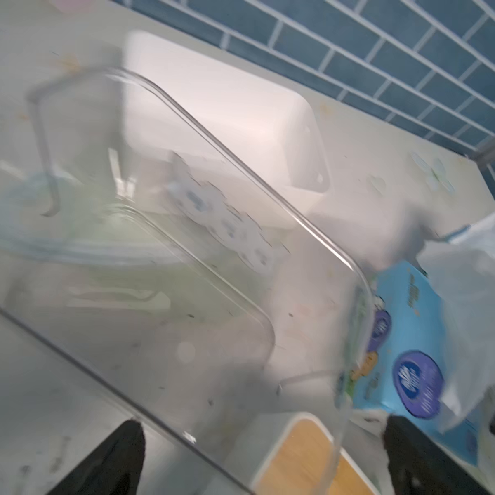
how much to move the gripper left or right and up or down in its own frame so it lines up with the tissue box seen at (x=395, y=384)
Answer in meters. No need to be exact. To line the gripper up with the tissue box seen at (x=395, y=384) in its own frame, it should move 0.10 m to the right and 0.08 m down.
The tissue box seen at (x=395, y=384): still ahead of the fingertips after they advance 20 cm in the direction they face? no
